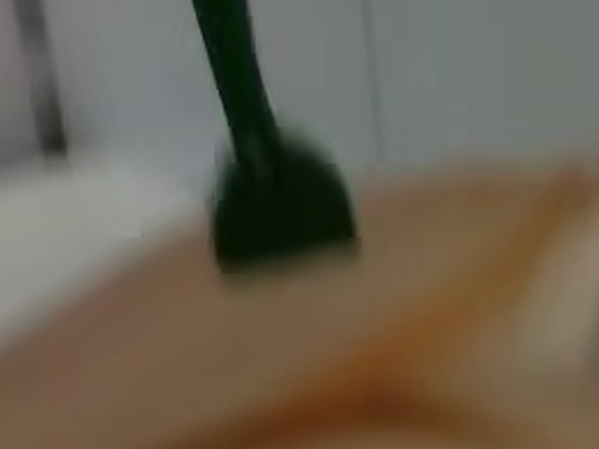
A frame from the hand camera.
From the camera's point of view, is point <153, 35> or point <342, 97> farther away? Use a full sentence.
Comparing how far point <342, 97> and point <153, 35> are from the camera, the farther is point <153, 35>.
Of the two, point <339, 143> and point <143, 102>, which one is farther back? Use a full sentence.
Of point <339, 143> and point <143, 102>, the camera is farther from point <143, 102>.
point <63, 10> vs point <388, 162>, which is further away
Use a full sentence.
Given point <63, 10> and point <388, 162>, the farther one from the lens is point <63, 10>.
